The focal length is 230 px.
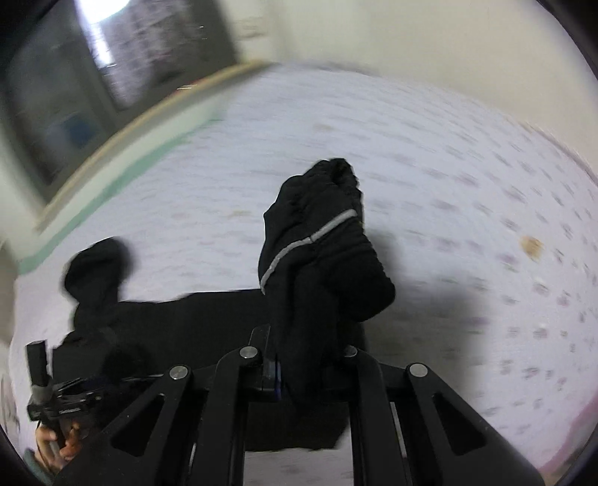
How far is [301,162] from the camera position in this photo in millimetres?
433

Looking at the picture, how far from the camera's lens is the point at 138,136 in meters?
0.72

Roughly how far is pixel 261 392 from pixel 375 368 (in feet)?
0.13

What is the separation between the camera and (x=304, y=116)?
0.46 m

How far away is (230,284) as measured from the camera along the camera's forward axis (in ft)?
1.18

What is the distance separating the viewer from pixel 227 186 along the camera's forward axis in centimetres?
50.9

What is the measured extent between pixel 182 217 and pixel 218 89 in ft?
1.99

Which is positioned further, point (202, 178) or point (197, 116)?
point (197, 116)

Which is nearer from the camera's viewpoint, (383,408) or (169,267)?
(383,408)

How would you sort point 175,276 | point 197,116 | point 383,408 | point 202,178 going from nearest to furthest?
point 383,408 → point 175,276 → point 202,178 → point 197,116

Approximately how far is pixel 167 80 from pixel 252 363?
1127 mm

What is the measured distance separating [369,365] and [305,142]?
0.45 meters

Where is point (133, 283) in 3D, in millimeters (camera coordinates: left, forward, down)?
(390, 434, 82)

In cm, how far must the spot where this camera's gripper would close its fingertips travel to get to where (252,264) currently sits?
25.2

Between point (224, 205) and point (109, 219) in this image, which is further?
point (109, 219)

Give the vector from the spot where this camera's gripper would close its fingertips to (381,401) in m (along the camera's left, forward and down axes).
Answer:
(-0.023, -0.076, 0.008)

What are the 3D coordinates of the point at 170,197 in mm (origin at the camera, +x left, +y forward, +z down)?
(366, 571, -146)

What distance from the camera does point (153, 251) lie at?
18.73 inches

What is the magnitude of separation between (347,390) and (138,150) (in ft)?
3.63

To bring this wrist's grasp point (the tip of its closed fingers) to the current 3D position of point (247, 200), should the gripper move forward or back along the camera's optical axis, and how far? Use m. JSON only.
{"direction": "forward", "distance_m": 0.331}

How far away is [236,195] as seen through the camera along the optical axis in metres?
0.48

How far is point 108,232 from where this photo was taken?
589mm

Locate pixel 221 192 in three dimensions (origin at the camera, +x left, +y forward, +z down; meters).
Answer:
(0.183, 0.507, -0.132)

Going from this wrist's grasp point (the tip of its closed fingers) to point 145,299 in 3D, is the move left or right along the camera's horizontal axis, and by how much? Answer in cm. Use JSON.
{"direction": "left", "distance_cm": 32.4}

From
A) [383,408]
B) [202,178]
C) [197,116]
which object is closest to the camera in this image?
[383,408]

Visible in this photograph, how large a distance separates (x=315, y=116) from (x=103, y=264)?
654 mm

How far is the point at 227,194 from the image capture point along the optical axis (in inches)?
19.49
